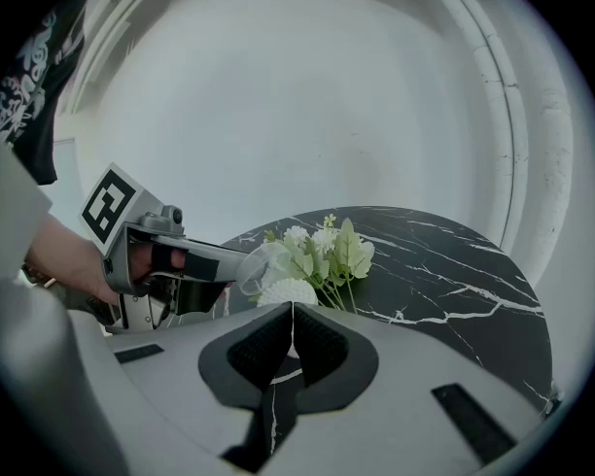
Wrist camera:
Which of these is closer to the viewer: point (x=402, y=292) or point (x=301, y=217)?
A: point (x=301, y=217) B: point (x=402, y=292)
B

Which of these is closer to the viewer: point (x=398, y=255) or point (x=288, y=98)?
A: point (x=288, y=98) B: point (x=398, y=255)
B

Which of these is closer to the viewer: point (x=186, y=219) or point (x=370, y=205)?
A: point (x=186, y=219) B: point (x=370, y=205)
B

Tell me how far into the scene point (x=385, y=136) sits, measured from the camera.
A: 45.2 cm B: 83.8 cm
A

